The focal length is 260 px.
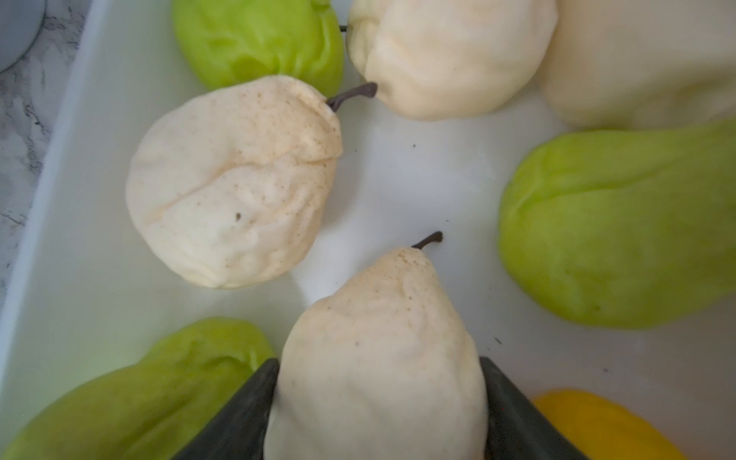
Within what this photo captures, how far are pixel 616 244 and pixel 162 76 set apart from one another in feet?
0.577

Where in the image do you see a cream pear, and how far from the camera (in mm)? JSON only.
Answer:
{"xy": [373, 319], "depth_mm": 70}

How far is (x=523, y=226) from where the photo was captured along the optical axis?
0.090 m

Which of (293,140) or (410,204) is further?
(410,204)

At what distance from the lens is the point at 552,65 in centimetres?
9.9

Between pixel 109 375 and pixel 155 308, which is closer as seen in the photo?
pixel 109 375

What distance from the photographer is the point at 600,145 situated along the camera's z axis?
0.267 feet

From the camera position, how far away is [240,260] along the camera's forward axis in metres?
0.087

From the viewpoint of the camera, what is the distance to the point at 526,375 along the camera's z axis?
4.72 inches

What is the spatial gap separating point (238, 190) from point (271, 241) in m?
0.018

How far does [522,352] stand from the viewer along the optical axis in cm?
12.1

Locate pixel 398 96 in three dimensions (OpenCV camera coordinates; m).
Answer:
(0.011, -0.047, 0.099)

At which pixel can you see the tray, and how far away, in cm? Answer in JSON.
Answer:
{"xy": [99, 239], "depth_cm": 9.5}

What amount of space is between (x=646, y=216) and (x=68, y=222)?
182 mm

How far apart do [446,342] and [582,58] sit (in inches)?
3.87

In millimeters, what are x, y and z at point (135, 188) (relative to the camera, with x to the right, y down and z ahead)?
(-77, -12, 85)

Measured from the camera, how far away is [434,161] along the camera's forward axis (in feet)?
0.452

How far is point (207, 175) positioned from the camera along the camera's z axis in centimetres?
8.1

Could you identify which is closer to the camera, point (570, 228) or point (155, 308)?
point (570, 228)
